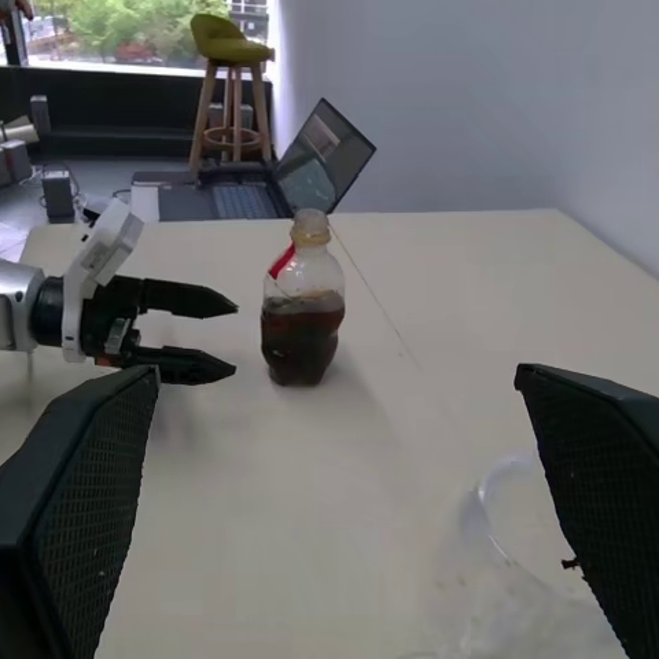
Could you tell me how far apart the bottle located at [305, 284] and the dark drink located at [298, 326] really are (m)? around 0.03 metres
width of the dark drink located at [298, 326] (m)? around 0.06 metres
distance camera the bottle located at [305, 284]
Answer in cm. around 41 centimetres
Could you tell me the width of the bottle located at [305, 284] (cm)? around 6 centimetres
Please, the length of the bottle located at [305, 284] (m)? around 0.14 metres
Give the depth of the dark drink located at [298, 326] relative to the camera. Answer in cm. around 42 centimetres
